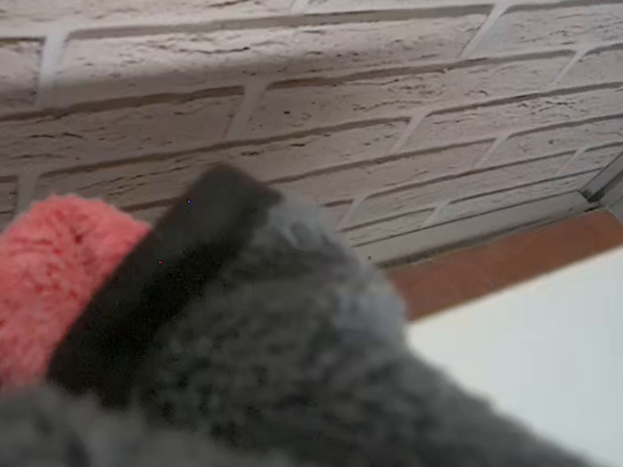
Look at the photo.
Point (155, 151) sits 38.2 centimeters from the camera.
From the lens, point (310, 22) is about 36.7 centimeters away.
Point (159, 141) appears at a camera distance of 37.8 centimeters.
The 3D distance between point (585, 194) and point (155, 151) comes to 62.2 centimeters.
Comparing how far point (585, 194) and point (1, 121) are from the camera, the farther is point (585, 194).
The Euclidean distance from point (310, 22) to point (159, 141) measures 10.8 centimeters.
